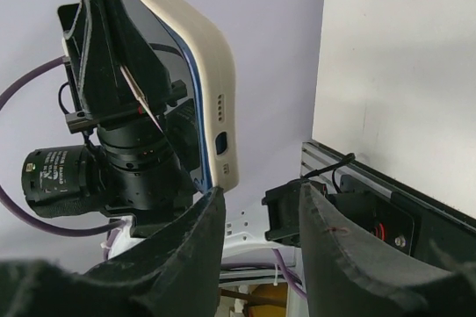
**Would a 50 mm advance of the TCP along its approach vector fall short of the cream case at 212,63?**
no

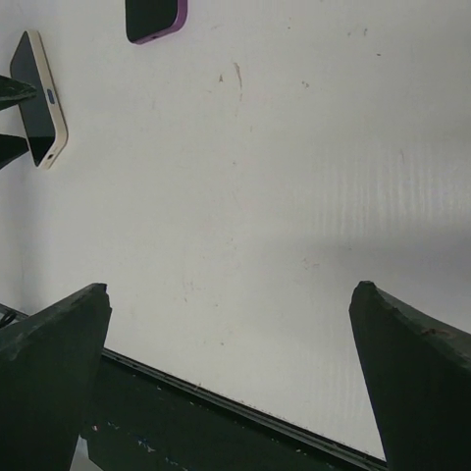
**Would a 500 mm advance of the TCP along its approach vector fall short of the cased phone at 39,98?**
no

